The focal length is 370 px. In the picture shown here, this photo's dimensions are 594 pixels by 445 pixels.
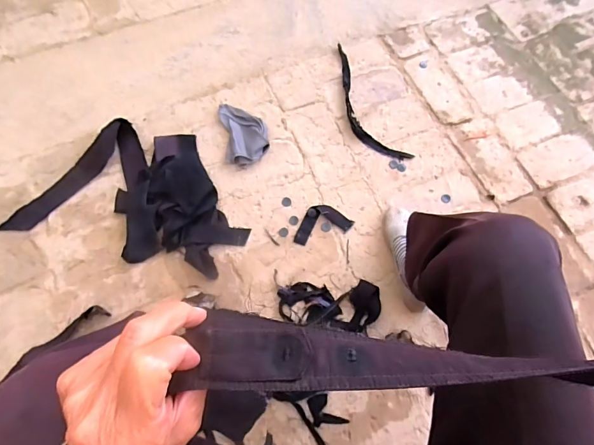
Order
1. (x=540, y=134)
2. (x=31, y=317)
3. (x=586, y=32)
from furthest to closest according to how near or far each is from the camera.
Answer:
(x=586, y=32) → (x=540, y=134) → (x=31, y=317)

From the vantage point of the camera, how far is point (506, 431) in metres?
0.304

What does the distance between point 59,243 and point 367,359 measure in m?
0.849

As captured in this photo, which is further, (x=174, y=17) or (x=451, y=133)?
(x=174, y=17)

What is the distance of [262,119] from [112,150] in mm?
368

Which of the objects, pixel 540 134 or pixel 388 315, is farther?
pixel 540 134

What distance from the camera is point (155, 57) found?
103.8 centimetres

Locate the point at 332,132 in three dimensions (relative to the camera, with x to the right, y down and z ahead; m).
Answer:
(0.092, -0.226, 0.920)

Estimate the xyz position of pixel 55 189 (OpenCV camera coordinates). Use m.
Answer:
(-0.563, -0.077, 0.907)

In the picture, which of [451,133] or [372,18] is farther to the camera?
[372,18]

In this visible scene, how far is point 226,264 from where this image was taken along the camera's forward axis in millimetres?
819

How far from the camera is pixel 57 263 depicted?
33.02 inches

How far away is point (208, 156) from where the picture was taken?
91.9 centimetres

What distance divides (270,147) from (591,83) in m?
0.890

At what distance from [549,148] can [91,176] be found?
3.679 ft

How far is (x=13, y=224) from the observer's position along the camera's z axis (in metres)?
0.881

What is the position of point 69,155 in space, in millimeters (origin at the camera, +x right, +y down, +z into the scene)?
(-548, -162, 936)

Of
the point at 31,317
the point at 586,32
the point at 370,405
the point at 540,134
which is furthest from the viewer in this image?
the point at 586,32

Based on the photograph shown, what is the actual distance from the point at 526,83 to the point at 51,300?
126.6 centimetres

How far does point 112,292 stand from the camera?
814mm

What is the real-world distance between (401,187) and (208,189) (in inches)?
17.74

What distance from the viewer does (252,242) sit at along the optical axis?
83.4cm

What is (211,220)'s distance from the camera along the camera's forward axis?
0.845 m
